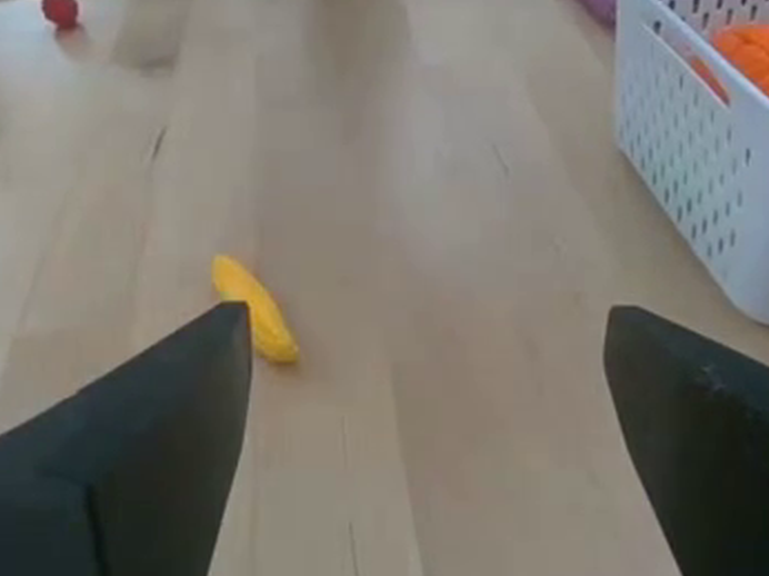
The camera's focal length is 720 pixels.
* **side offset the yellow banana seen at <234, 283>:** 2.4 inches to the left
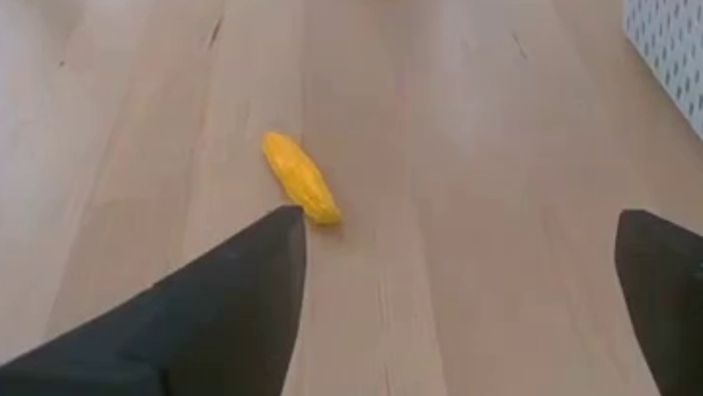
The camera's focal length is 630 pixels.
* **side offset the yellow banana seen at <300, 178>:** 2.2 inches to the left
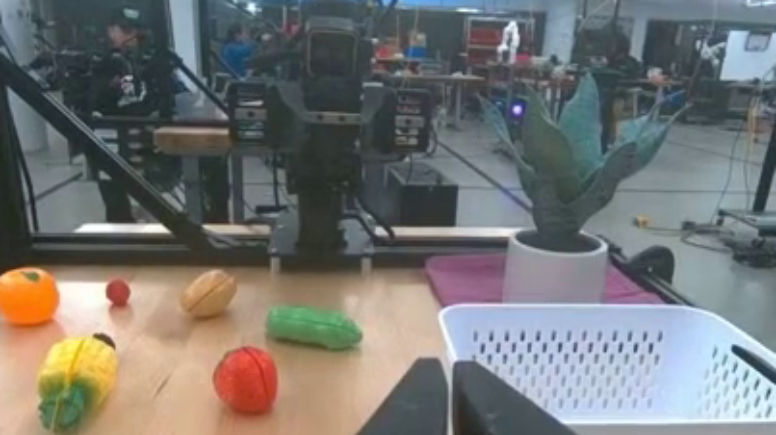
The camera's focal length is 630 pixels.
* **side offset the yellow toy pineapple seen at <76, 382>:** 8.8 inches to the left
